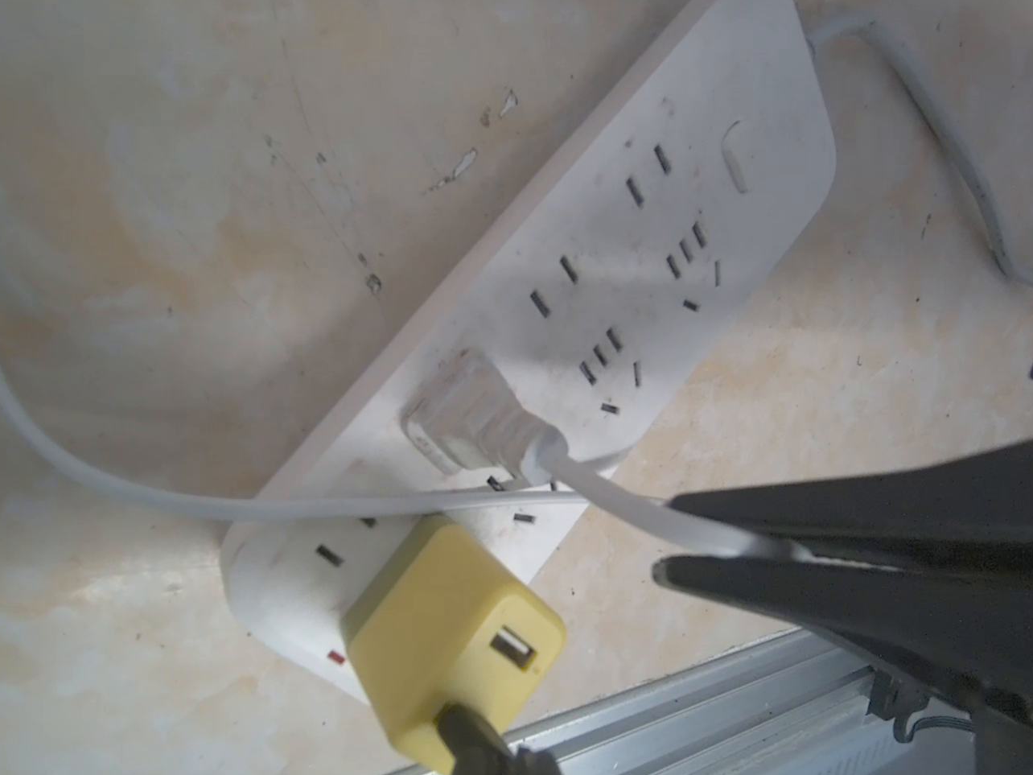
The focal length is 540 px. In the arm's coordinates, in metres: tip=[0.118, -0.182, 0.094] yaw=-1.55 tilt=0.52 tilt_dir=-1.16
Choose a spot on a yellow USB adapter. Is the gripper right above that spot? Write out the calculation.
Yellow USB adapter: at (450, 632)
Going straight down, the gripper lands at: (412, 644)
Error right in the picture ≈ 0.007 m
Error up in the picture ≈ 0.003 m
Picture right, in the arm's axes = (cos(yaw), sin(yaw)) = (cos(-1.55), sin(-1.55)) = (0.021, -1.000)
Picture up, in the arm's axes = (-sin(yaw), cos(yaw)) = (1.000, 0.021)
Move = error right × picture right + error up × picture up = 0.007 × (0.021, -1.000) + 0.003 × (1.000, 0.021) = (0.003, -0.007) m
Goal = tip + move = (0.118, -0.182) + (0.003, -0.007) = (0.121, -0.189) m
Length of the move = √(0.003² + (-0.007)²) = 0.008 m
Lined up (within 0.02 m)? 0.008 < 0.02, so yes
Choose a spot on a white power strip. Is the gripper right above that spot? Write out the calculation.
White power strip: at (660, 221)
Going straight down, the gripper lands at: (412, 644)
Error right in the picture ≈ 0.091 m
Error up in the picture ≈ 0.090 m
Picture right, in the arm's axes = (cos(yaw), sin(yaw)) = (cos(-1.55), sin(-1.55)) = (0.021, -1.000)
Picture up, in the arm's axes = (-sin(yaw), cos(yaw)) = (1.000, 0.021)
Move = error right × picture right + error up × picture up = 0.091 × (0.021, -1.000) + 0.090 × (1.000, 0.021) = (0.092, -0.089) m
Goal = tip + move = (0.118, -0.182) + (0.092, -0.089) = (0.210, -0.271) m
Length of the move = √(0.092² + (-0.089)²) = 0.128 m
Lined up (within 0.02 m)? 0.128 ≥ 0.02, so no
